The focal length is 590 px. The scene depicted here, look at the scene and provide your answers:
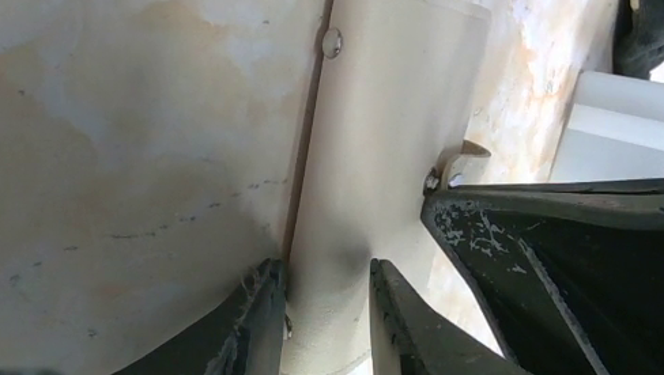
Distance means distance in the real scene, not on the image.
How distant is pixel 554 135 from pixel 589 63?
0.052 metres

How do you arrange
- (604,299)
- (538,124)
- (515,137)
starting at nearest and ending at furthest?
(604,299), (515,137), (538,124)

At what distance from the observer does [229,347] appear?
8.8 cm

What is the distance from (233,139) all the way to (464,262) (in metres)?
0.078

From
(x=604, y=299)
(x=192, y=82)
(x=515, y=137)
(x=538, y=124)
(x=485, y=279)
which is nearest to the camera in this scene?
(x=192, y=82)

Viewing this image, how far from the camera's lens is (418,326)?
0.097 meters

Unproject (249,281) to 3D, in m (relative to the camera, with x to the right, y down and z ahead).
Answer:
(-0.017, 0.020, 0.123)

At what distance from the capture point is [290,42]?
5.21 inches

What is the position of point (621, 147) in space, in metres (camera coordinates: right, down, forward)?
(0.158, -0.022, 0.322)

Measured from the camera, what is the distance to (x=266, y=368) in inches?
4.17

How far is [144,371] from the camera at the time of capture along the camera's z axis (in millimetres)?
78

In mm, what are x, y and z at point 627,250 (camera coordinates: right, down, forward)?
(64, 14, 127)

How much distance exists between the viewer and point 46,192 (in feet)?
0.312

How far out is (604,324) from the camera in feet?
0.437

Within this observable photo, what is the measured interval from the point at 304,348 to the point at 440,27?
94 mm

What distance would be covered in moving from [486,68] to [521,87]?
4.5cm

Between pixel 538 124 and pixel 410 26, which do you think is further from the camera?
pixel 538 124

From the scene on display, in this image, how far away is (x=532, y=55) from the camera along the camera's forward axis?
0.869 feet

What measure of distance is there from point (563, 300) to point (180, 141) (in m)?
0.096

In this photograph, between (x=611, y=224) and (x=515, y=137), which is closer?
(x=611, y=224)

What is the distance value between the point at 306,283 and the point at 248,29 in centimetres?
6.7

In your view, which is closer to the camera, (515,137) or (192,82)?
(192,82)

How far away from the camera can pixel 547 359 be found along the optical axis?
14.7cm
